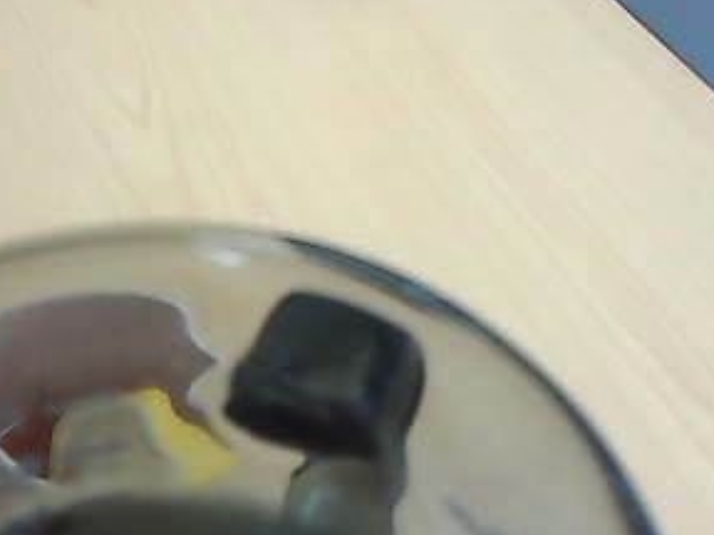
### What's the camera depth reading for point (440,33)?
Roughly 0.688 m from the viewpoint.

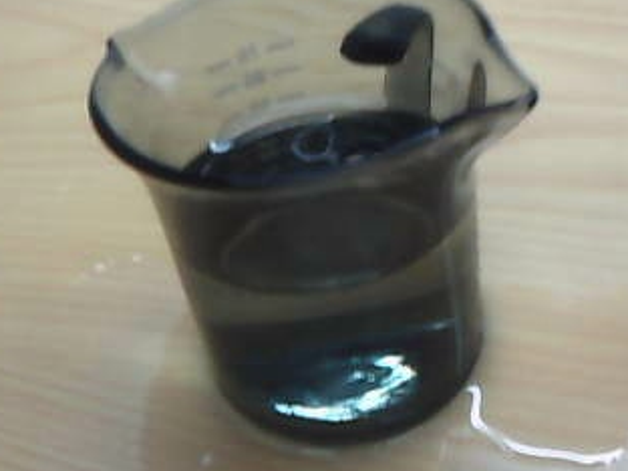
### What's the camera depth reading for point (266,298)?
Roughly 0.133 m from the viewpoint.

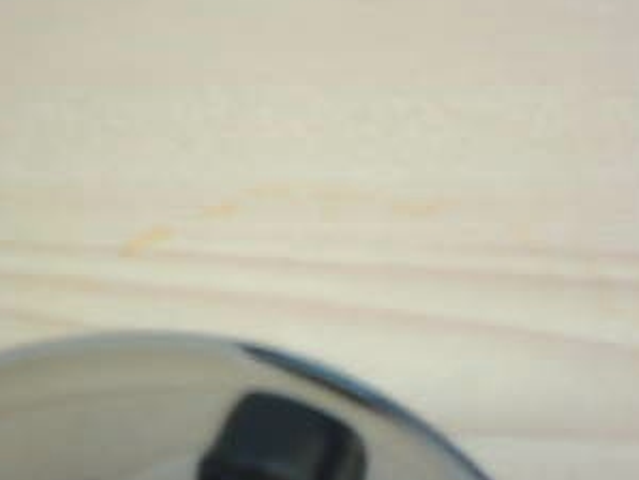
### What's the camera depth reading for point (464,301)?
Roughly 0.165 m from the viewpoint.

